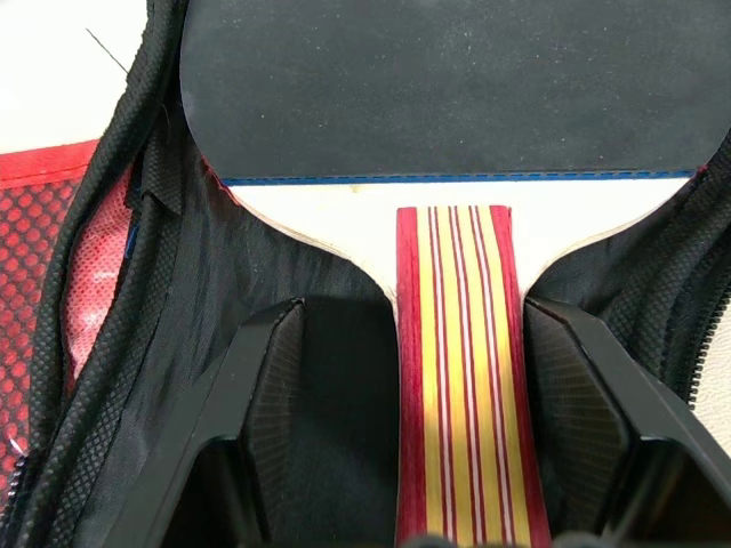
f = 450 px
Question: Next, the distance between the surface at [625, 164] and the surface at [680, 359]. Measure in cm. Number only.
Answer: 4.6

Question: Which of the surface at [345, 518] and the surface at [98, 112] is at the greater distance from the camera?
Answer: surface at [98, 112]

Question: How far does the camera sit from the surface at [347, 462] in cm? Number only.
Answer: 9.4

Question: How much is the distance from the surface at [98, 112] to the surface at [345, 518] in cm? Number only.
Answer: 13.6

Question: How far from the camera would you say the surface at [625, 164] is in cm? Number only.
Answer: 10.4

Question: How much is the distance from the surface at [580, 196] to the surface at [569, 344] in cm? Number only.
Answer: 4.0

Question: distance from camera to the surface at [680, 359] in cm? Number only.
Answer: 10.0

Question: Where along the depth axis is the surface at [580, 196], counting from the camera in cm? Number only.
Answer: 10.2

